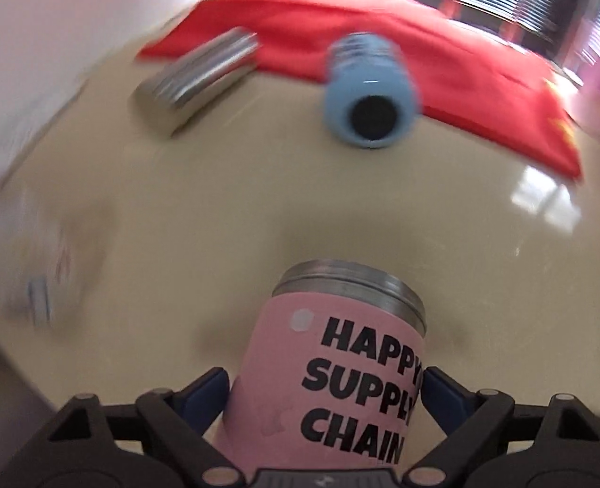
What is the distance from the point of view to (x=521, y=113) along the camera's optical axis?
0.373 meters

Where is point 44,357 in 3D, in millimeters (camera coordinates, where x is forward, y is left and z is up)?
(199, 192, -75)

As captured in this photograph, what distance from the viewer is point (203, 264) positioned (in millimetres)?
242

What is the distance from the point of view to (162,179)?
0.294m

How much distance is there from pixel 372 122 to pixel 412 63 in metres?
0.223

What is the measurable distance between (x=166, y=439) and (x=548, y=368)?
0.248m

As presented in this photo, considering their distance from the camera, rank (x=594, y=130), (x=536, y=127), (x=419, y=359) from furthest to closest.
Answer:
1. (x=594, y=130)
2. (x=536, y=127)
3. (x=419, y=359)

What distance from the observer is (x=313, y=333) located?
11.0cm

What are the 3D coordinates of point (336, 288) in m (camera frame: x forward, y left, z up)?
(0.118, -0.012, -0.015)

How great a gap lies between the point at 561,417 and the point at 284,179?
259 mm

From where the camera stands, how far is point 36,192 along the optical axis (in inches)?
11.87

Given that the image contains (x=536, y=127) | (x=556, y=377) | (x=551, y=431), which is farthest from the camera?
(x=536, y=127)

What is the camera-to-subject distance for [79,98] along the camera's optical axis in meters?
0.416

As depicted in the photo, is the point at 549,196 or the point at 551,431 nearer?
the point at 551,431

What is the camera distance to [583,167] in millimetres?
332

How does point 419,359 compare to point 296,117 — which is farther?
point 296,117

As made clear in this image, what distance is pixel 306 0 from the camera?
18.96 inches

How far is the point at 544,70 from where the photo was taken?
483 millimetres

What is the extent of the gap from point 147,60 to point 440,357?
562 mm

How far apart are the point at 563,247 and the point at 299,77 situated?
34.4cm

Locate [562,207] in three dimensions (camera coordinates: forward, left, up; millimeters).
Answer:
(285, -267, 47)

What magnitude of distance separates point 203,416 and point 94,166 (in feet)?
1.023

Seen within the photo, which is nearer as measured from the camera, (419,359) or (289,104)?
(419,359)
